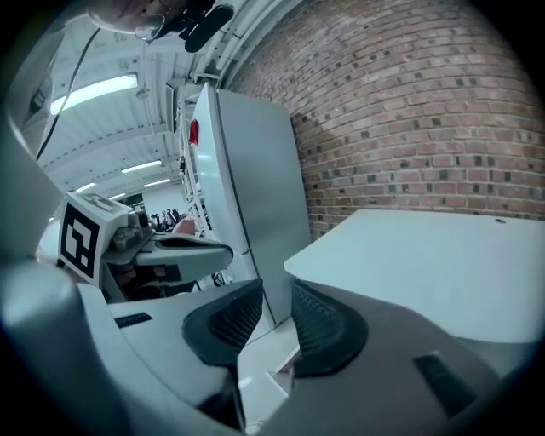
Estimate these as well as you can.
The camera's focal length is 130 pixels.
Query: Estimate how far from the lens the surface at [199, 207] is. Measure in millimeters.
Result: The surface at [199, 207] sits about 926mm away.
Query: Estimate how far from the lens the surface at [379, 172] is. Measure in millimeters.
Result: The surface at [379, 172] sits about 531mm away.
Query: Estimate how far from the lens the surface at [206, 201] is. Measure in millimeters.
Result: The surface at [206, 201] sits about 839mm away.
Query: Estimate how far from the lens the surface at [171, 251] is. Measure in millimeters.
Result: The surface at [171, 251] sits about 106mm away.
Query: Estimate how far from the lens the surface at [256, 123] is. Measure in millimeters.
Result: The surface at [256, 123] sits about 595mm away.
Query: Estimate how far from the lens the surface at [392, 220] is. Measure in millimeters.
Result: The surface at [392, 220] sits about 432mm away.
